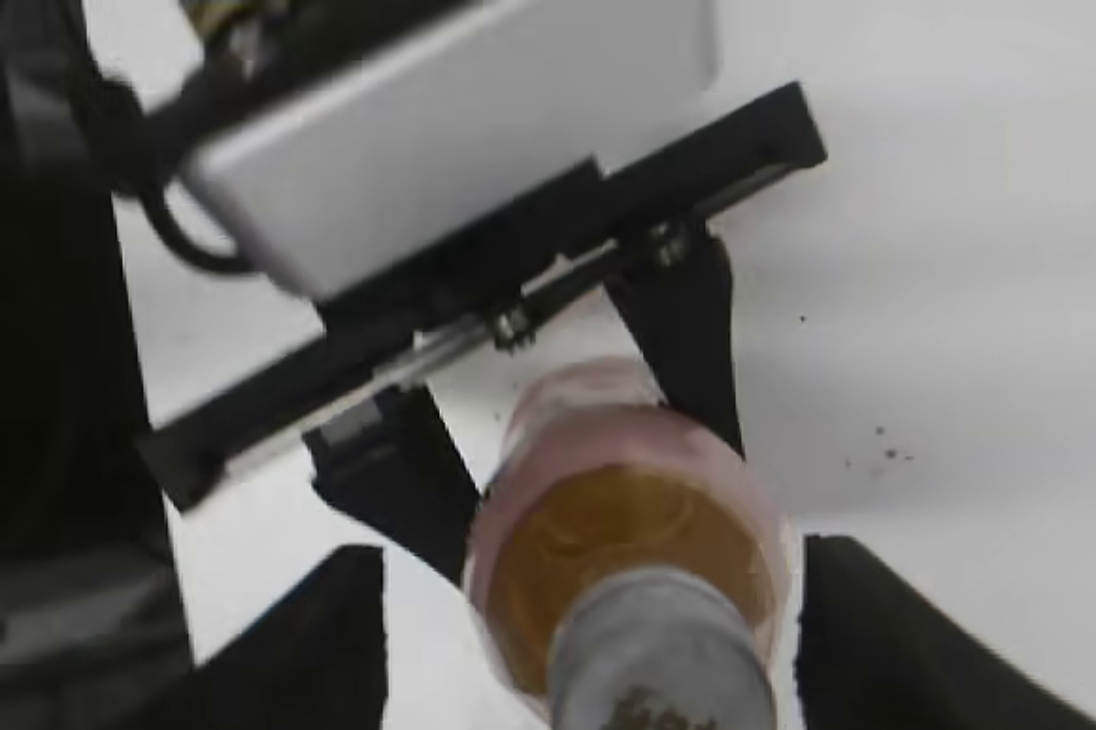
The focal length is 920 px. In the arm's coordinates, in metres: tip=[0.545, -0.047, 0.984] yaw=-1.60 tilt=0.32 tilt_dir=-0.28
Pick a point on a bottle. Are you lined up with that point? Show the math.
Bottle: pixel (631, 519)
Where the gripper would land: (599, 611)
Error right in the image ≈ 0.008 m
Error up in the image ≈ 0.007 m
Image right, in the arm's axes = (cos(yaw), sin(yaw)) = (cos(-1.60), sin(-1.60)) = (-0.029, -1.000)
Image up, in the arm's axes = (-sin(yaw), cos(yaw)) = (1.000, -0.029)
Move = error right * image right + error up * image up = 0.008 * (-0.029, -1.000) + 0.007 * (1.000, -0.029) = (0.007, -0.008) m
Target = tip + move = (0.545, -0.047) + (0.007, -0.008) = (0.552, -0.055) m
Length of the move = sqrt(0.007^2 + (-0.008)^2) = 0.011 m
Lined up (within 0.02 m)? 0.011 < 0.02, so yes
